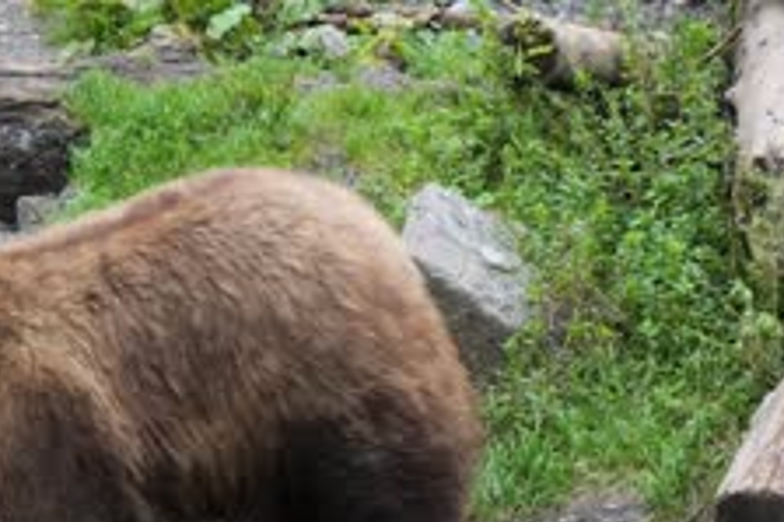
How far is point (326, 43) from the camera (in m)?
10.44
